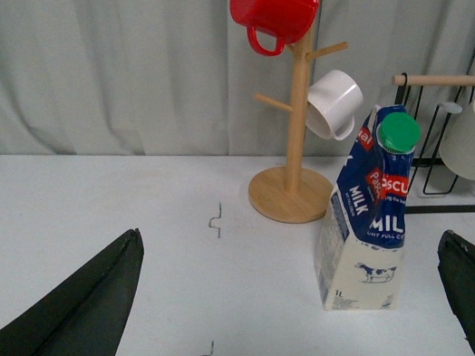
Operator: How far must the jaws travel forward to reach the level of the milk carton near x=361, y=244 (centimeters)? Just the number.
Robot: 14.4
Operator: With 70 cm more along my pointing direction, would I still be short of the cup near x=274, y=1? True or false?
Robot: False
Operator: How far vertically does the cup near x=274, y=1 sit from the gripper's forward line, in the gripper's own frame (centimeters)? Just the number. Use signs: + is down.
Robot: -2.7
Operator: What is the lateral distance, with direction, from the gripper tips to the wooden mug tree (centimeters)? Just the number. Positive means left.
Robot: -4.7
Operator: alignment move for the milk carton (centimeters)? Just the number. Positive means left and down.
Robot: (-8.2, 14.1)
Operator: How deep is the wooden mug tree relative to the fingertips, in the gripper's pointing direction (centimeters)? Just the number.
Robot: 33.7
Operator: Is the gap between the fingertips and the green cap smaller than 10 cm? True or false?
Robot: False
